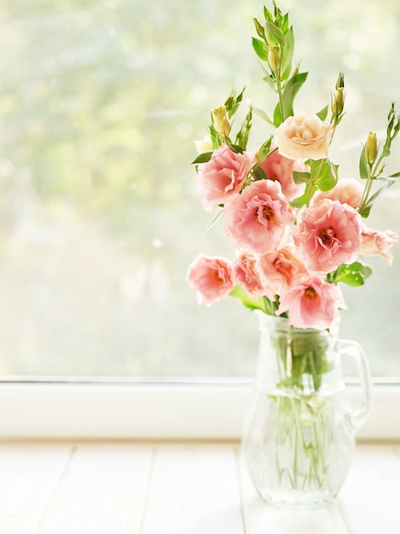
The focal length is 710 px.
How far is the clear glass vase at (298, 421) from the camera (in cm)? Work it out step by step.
Endpoints: (336, 318), (313, 506)
True span: about 25.0 cm
Span in the image = sqrt((336 - 313)^2 + (506 - 318)^2) = 189 px
Depth = focal length * true span / span in the image = 710 * 25.0 / 189 = 93.9 cm
